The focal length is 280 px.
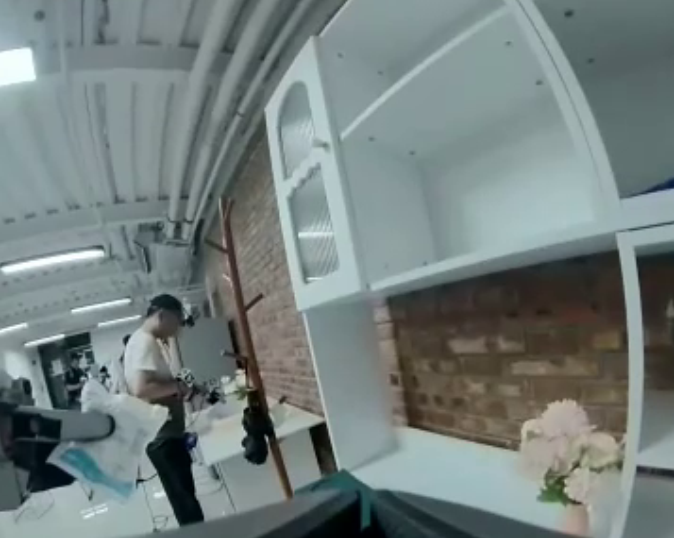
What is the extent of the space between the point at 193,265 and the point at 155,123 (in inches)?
99.99

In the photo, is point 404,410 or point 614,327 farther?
point 404,410

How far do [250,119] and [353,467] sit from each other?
2.065 meters

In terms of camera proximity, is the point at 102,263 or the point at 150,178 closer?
the point at 150,178

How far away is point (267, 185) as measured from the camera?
5.828 feet

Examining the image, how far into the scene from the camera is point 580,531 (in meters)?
0.215

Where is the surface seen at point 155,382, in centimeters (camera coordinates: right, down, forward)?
(-99.4, 55.3, 131.2)

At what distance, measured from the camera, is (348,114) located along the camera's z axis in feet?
2.100

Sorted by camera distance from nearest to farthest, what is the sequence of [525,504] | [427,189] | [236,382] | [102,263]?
1. [525,504]
2. [427,189]
3. [236,382]
4. [102,263]

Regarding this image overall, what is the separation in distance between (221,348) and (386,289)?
249.5 cm

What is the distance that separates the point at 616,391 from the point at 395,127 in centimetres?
69.9

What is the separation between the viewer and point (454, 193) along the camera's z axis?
2.125 ft

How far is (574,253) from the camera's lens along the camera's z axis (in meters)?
0.405

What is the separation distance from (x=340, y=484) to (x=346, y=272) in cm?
50.6

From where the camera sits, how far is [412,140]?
626 mm

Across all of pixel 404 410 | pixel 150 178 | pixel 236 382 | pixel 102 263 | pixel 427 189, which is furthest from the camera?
pixel 102 263

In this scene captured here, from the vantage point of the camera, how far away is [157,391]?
1.298 m

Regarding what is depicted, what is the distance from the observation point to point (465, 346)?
69.7 cm

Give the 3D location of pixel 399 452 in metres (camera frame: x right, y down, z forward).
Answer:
(0.197, 0.572, 0.754)

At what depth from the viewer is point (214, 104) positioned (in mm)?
1651

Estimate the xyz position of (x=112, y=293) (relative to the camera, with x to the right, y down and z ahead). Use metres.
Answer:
(-3.825, 0.203, 4.242)

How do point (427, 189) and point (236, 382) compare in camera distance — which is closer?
point (427, 189)

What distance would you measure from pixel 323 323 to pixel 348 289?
10.22 inches
